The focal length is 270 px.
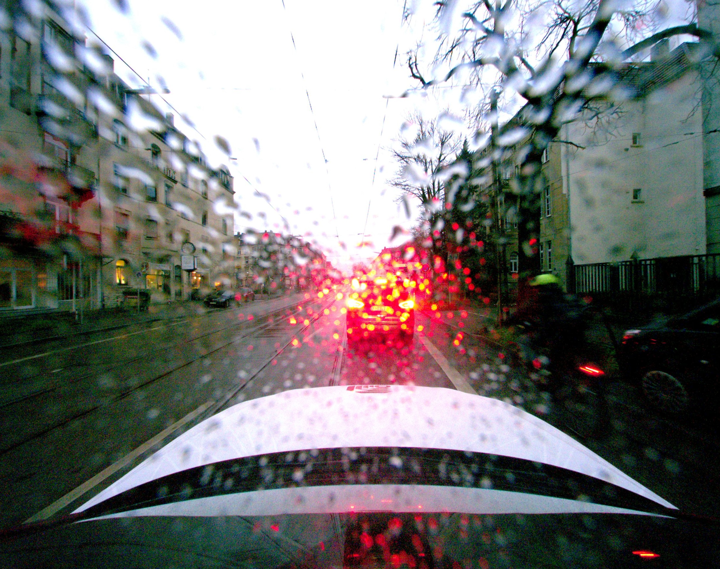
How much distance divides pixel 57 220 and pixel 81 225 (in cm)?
117

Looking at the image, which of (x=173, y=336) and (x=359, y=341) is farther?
(x=173, y=336)

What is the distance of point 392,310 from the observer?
678cm

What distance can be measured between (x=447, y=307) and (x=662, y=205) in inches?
646

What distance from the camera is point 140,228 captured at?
22.0 m

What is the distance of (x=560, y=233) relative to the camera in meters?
18.8

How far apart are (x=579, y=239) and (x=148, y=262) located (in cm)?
3291

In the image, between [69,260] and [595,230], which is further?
[595,230]

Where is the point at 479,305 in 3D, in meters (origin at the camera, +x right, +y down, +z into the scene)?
(7.14, 1.37, 16.79)

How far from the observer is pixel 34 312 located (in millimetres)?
14167

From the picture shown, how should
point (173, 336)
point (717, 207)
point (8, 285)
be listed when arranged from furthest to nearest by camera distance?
1. point (8, 285)
2. point (717, 207)
3. point (173, 336)

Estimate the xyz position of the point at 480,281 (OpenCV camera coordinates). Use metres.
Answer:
(7.53, -0.07, 17.58)

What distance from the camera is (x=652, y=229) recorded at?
60.3 ft

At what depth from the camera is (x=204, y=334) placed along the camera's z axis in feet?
29.4

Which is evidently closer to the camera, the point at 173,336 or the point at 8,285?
the point at 173,336

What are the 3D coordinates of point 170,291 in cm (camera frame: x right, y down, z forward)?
(-1845, 75, 2561)

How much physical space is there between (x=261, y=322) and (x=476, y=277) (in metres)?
13.4

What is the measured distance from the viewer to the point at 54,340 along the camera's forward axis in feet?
29.9

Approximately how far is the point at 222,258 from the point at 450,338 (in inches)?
1419

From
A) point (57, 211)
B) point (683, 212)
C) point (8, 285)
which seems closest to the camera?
point (8, 285)

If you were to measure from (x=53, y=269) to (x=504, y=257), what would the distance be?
23.4 m

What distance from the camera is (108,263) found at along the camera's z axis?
63.2 feet

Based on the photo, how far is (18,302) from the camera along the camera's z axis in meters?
14.5
